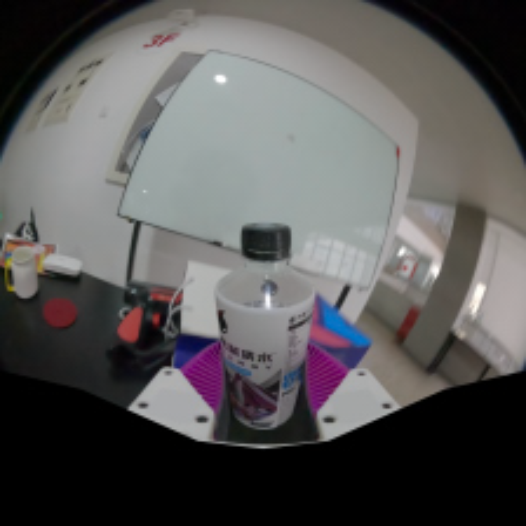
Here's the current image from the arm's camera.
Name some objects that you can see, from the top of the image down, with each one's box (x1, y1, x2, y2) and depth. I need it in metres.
whiteboard: [120, 52, 399, 289], 0.678 m
white case: [181, 261, 230, 338], 0.302 m
red black tool: [108, 279, 183, 371], 0.277 m
blue box: [174, 296, 371, 369], 0.415 m
red fire extinguisher: [397, 305, 420, 343], 3.079 m

